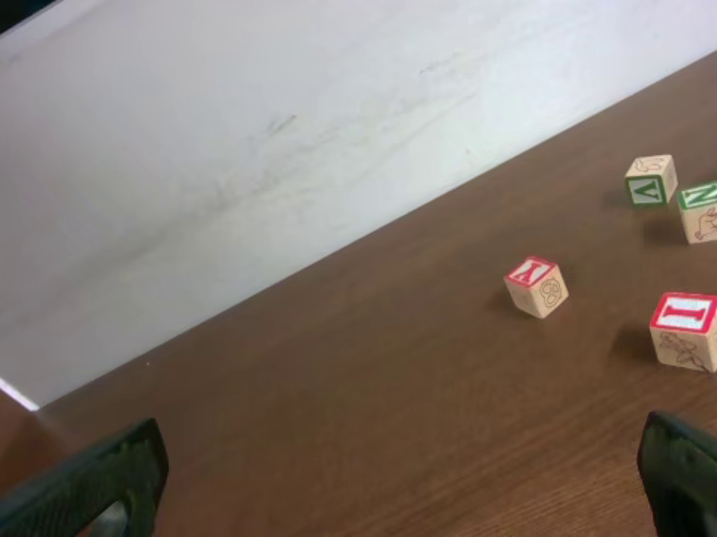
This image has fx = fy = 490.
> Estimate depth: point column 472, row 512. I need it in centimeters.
25.9 cm
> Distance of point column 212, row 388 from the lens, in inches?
20.5 in
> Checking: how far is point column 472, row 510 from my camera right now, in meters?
0.259 m
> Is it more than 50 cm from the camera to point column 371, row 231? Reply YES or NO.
YES
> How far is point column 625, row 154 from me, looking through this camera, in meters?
0.474 m
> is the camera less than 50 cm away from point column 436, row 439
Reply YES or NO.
YES
